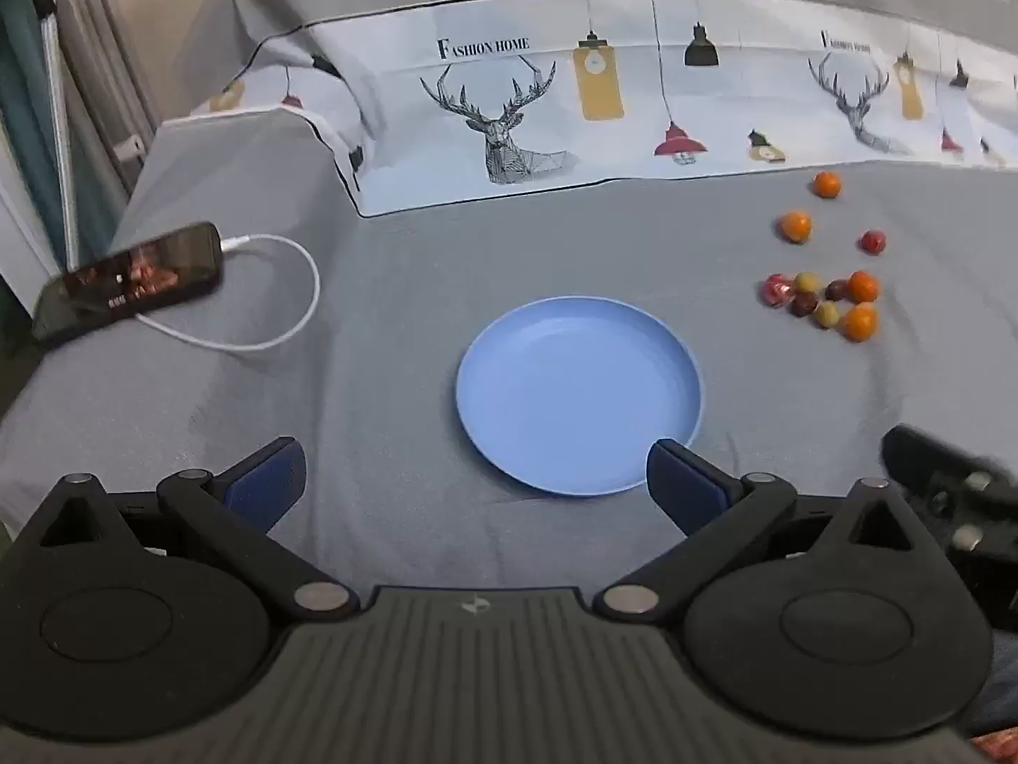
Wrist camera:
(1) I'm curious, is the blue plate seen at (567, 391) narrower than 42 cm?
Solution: yes
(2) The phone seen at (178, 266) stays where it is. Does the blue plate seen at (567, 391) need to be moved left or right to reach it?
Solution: left
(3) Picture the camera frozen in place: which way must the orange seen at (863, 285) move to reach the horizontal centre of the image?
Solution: left
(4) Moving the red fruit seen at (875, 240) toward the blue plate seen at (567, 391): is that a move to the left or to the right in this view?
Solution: left
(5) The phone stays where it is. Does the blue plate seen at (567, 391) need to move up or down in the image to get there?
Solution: up
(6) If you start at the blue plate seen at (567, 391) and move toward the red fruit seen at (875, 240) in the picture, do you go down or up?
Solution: up
